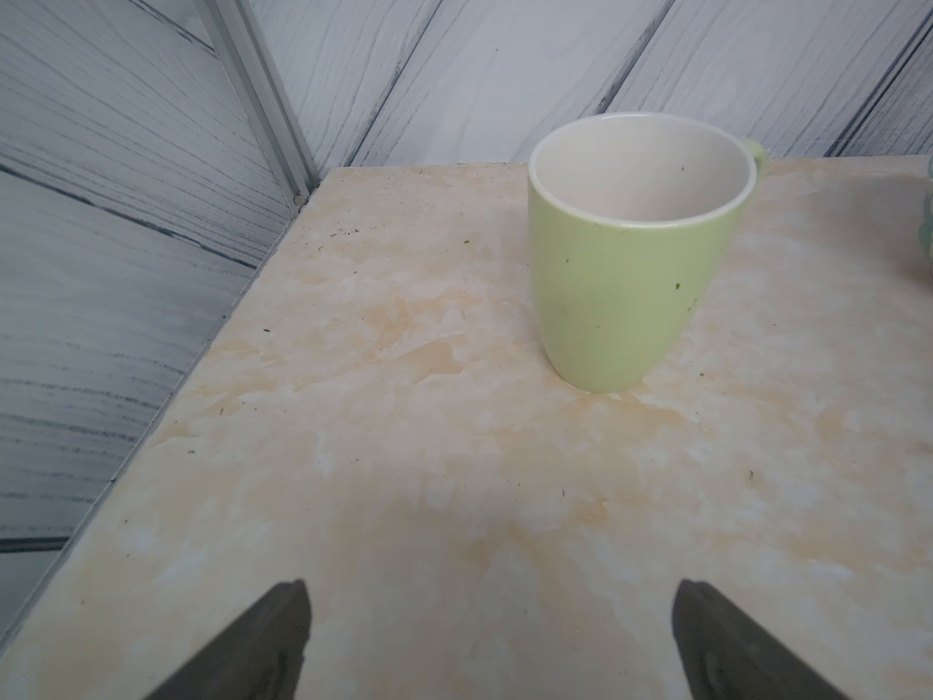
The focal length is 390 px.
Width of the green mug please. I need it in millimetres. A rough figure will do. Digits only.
74
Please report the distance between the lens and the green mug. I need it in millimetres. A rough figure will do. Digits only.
138
